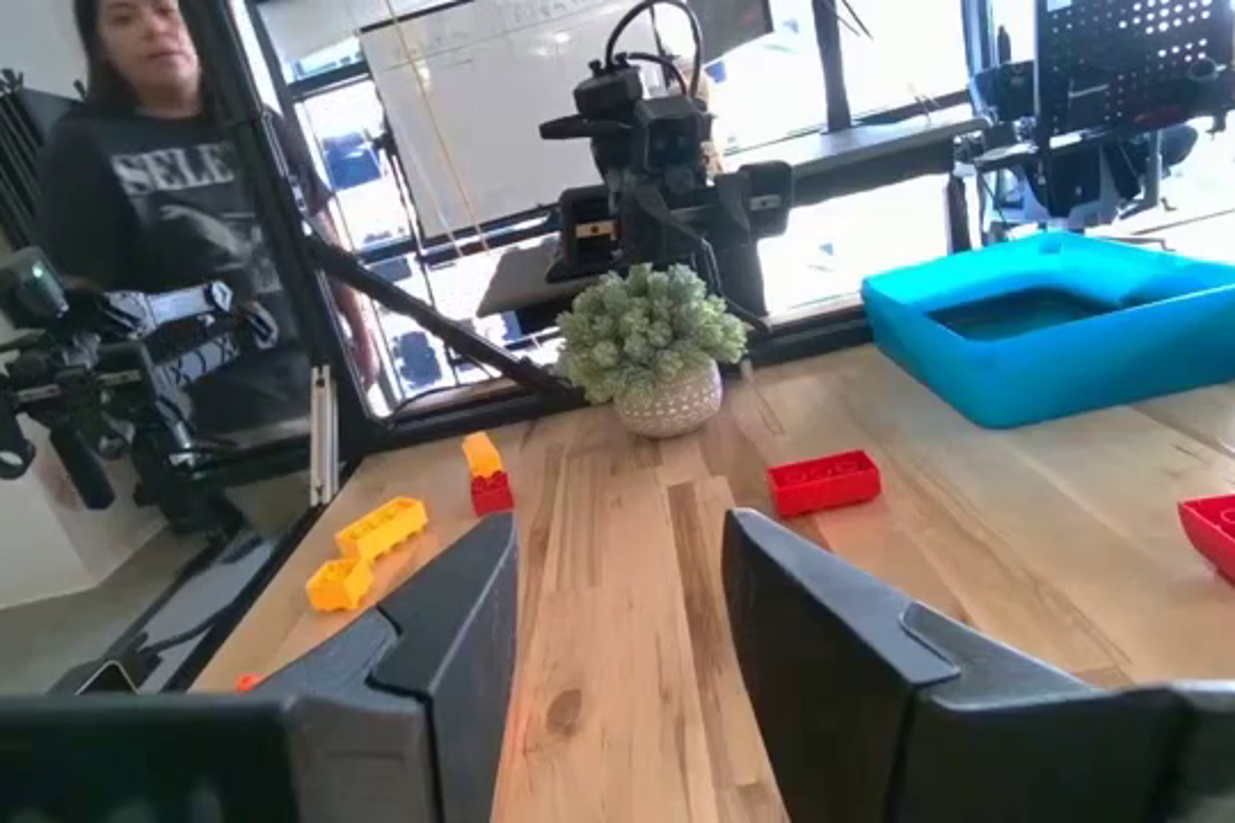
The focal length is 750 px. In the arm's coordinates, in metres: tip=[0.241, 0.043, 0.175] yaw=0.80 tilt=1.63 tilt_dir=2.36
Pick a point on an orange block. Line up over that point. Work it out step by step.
Orange block: pixel (339, 586)
Spot straight below the gripper: below the image
Gap right in the image ≈ -0.201 m
Gap up in the image ≈ 0.342 m
Image right, in the arm's axes = (cos(yaw), sin(yaw)) = (cos(0.80), sin(0.80)) = (0.697, 0.717)
Image up, in the arm's axes = (-sin(yaw), cos(yaw)) = (-0.717, 0.697)
Move = gap right · image right + gap up · image up = -0.201 · (0.697, 0.717) + 0.342 · (-0.717, 0.697) = (-0.385, 0.094) m
New position = tip + move = (0.241, 0.043) + (-0.385, 0.094) = (-0.144, 0.137) m
Length of the move = √((-0.385)² + 0.094²) = 0.396 m
Lined up before moving (within 0.02 m)? 0.396 ≥ 0.02, so no
